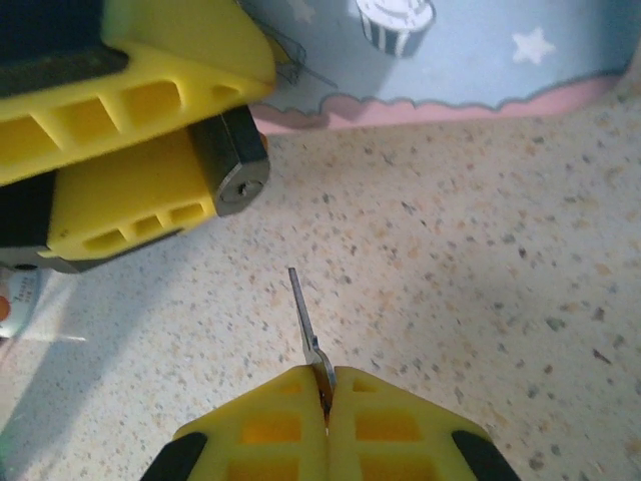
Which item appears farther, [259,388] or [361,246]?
[361,246]

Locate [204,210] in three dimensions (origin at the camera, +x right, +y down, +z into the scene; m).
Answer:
(-0.035, -0.010, 0.116)

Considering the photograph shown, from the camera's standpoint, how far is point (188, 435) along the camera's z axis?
0.06 m

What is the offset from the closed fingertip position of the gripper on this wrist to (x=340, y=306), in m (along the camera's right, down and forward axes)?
(0.005, -0.012, 0.054)

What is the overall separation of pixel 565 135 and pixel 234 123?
3.69 inches

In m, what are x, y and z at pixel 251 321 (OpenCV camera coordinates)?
(-0.031, 0.034, 0.176)

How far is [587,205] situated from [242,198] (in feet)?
0.30

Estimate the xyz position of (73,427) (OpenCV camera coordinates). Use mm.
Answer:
(-164, 121, 256)

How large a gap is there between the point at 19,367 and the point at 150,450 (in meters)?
0.25

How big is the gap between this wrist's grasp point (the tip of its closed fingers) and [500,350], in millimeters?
51

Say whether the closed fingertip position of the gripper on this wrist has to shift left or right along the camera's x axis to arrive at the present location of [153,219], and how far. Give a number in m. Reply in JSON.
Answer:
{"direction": "left", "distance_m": 0.050}

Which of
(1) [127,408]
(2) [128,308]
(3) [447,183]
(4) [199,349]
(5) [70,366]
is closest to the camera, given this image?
(3) [447,183]

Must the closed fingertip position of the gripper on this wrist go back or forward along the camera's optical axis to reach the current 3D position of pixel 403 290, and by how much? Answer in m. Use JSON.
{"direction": "forward", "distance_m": 0.039}

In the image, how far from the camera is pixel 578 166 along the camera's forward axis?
108 mm

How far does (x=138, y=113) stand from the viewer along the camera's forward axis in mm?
74

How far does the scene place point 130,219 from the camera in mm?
104

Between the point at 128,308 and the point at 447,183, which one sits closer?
the point at 447,183

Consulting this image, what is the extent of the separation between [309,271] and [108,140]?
100 mm

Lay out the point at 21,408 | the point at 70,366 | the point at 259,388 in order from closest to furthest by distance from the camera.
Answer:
1. the point at 259,388
2. the point at 70,366
3. the point at 21,408

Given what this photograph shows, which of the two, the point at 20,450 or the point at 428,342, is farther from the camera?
the point at 20,450

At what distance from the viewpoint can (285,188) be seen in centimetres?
18.7

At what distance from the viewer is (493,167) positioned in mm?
124

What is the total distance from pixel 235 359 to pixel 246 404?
10.8 centimetres

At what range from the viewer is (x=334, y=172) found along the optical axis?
0.17m

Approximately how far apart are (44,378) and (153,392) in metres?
0.17

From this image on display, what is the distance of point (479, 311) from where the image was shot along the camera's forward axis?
0.12m

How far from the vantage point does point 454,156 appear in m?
0.13
